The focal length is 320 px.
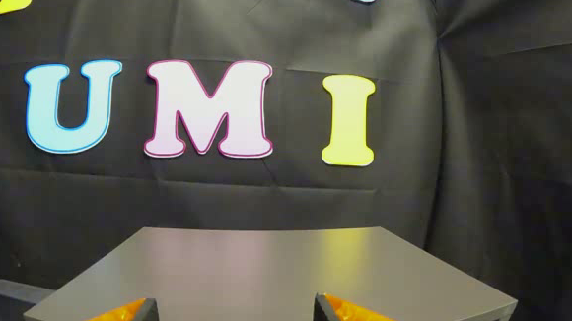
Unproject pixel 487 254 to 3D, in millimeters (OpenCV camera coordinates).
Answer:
(564, 283, 726)

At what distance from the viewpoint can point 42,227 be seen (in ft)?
2.337

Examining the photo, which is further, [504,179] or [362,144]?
[362,144]

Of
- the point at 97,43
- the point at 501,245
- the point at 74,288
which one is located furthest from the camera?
the point at 97,43

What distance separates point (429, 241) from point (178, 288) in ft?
2.951

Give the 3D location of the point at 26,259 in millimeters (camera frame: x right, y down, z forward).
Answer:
(-762, 341, 689)

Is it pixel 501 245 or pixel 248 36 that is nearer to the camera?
pixel 501 245

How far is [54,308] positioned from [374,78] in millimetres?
940

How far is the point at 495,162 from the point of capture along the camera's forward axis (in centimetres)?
74.6

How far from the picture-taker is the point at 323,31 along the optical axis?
0.894 metres

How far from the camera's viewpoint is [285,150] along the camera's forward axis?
87.4cm

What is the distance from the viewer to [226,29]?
2.792 ft

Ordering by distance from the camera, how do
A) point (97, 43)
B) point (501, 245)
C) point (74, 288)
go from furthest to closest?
point (97, 43), point (501, 245), point (74, 288)

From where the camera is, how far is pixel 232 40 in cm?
85.3

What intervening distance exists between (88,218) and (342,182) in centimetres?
71.9

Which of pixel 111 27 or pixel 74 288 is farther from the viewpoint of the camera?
pixel 111 27

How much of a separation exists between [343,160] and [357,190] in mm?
105

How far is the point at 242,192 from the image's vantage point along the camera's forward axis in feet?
2.807

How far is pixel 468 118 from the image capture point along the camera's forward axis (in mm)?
834

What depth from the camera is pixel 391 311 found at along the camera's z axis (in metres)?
0.204

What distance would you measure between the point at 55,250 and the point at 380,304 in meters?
0.898

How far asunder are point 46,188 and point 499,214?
124.3 cm

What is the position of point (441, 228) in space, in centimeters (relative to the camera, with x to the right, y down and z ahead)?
(48.3, 23.2, 89.3)
